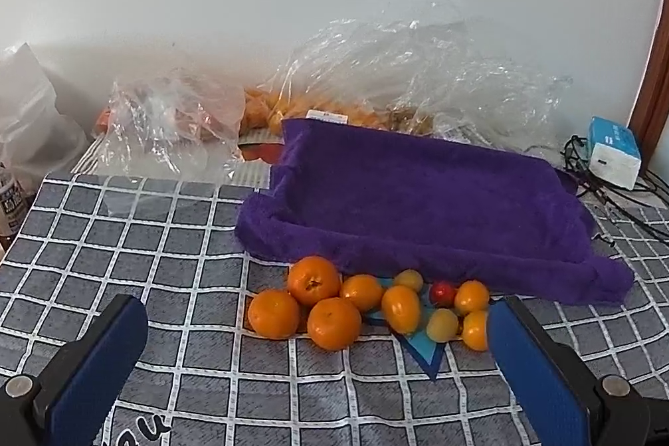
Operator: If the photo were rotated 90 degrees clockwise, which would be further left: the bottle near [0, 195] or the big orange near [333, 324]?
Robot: the big orange
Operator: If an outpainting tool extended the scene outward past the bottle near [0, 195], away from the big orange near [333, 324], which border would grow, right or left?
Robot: left
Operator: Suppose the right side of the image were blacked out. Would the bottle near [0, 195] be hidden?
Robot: no
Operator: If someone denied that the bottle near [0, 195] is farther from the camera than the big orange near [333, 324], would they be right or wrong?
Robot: wrong
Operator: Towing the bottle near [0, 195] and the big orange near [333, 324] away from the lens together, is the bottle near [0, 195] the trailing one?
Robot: no
